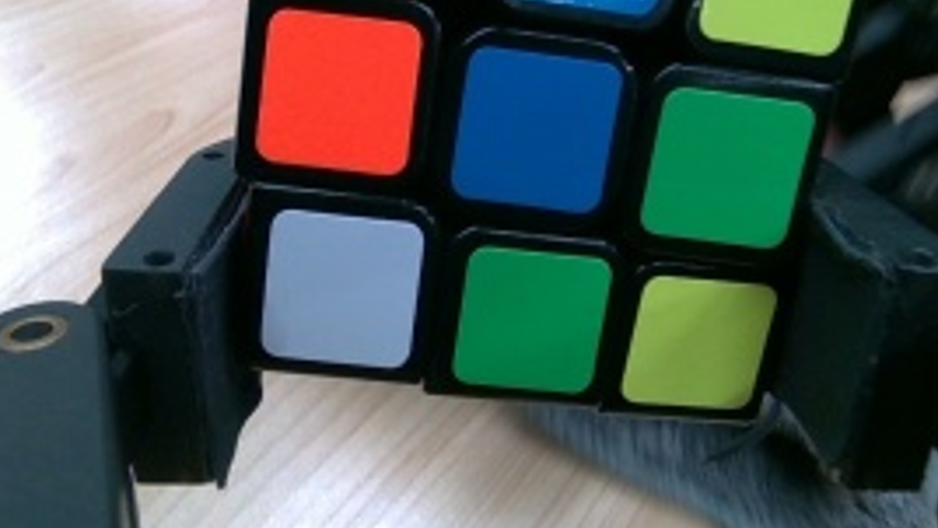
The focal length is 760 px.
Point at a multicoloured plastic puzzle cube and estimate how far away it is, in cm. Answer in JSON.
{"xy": [554, 96], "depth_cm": 8.0}
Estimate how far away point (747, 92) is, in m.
0.08
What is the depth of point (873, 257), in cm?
7.3
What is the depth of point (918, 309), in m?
0.07
